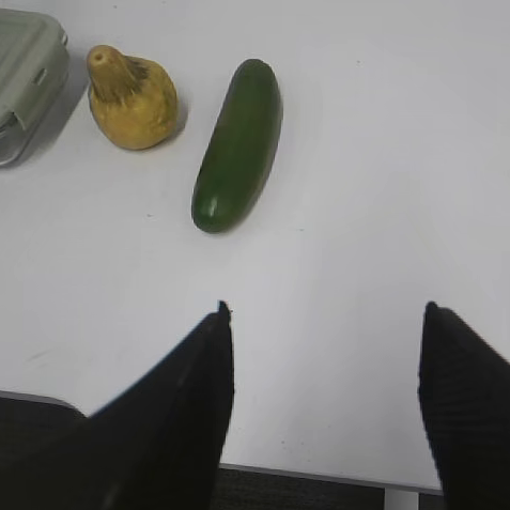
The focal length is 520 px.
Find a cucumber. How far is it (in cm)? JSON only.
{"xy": [241, 150], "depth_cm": 39.7}
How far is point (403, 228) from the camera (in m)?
0.41
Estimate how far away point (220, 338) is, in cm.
10.4
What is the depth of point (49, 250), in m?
0.38
